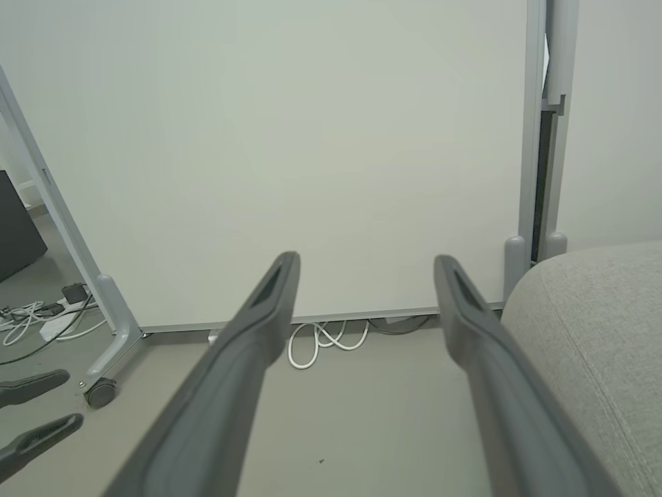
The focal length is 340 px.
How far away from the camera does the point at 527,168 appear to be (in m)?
0.594

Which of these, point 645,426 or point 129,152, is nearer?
point 645,426

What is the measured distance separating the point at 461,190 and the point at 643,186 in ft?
1.129

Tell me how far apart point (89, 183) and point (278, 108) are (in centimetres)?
46.1

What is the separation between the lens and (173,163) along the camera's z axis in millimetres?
713

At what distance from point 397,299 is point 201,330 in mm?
588

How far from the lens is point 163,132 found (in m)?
0.685

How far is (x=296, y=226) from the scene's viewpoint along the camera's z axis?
2.394 ft

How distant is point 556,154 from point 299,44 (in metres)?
0.495

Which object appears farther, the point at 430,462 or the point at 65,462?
the point at 65,462

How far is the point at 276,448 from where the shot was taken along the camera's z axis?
631 mm

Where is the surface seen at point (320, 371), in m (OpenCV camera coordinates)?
(-0.025, 0.278, 0.778)

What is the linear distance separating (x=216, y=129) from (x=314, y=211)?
23.9 centimetres

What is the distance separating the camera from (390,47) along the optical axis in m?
0.546

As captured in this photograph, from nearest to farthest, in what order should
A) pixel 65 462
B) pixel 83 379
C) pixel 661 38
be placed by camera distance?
pixel 661 38, pixel 65 462, pixel 83 379

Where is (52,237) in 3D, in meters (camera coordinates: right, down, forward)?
(-1.726, -0.067, 2.243)

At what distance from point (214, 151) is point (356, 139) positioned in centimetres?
28.1

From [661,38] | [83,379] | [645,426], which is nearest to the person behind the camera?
[645,426]

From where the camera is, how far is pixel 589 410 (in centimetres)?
23.3

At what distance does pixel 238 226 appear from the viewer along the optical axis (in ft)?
2.478

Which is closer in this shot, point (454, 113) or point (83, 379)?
point (454, 113)

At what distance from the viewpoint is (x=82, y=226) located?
32.54 inches

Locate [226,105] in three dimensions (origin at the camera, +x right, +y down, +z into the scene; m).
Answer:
(-0.191, -0.261, 0.639)
